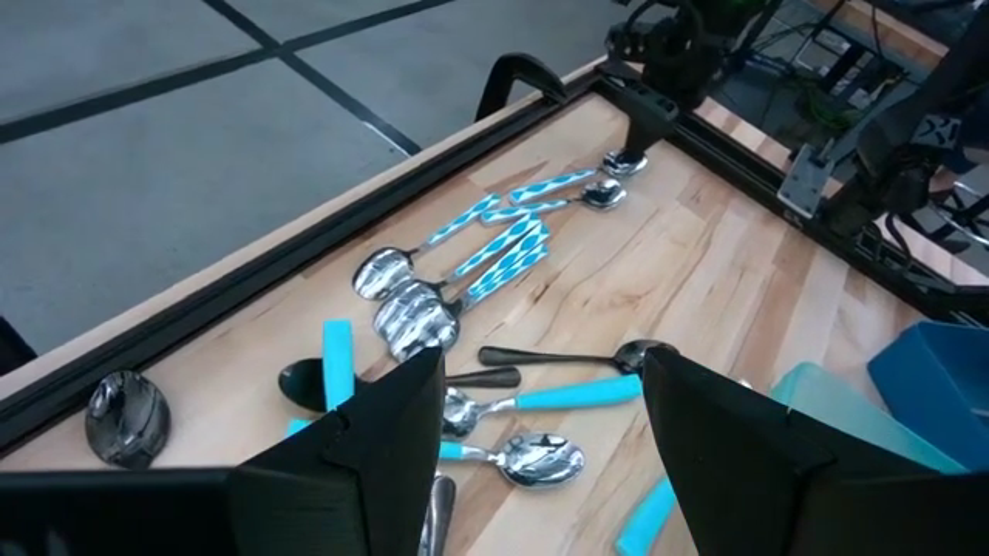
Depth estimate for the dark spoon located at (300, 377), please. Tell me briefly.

Roughly 318 millimetres.

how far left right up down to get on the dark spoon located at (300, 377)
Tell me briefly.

Adjust 138 millimetres left and 110 millimetres down.

